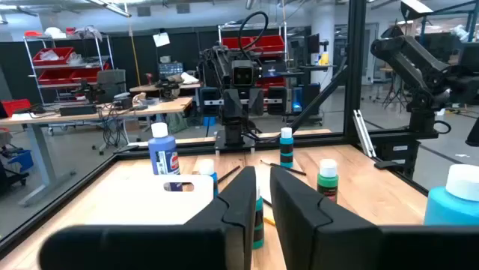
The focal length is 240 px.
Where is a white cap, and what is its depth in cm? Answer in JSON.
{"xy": [462, 177], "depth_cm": 20.2}
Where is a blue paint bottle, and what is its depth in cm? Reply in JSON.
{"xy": [287, 131], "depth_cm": 60.1}
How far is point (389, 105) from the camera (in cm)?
454.1
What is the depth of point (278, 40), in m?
4.183
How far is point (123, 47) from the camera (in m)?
4.351
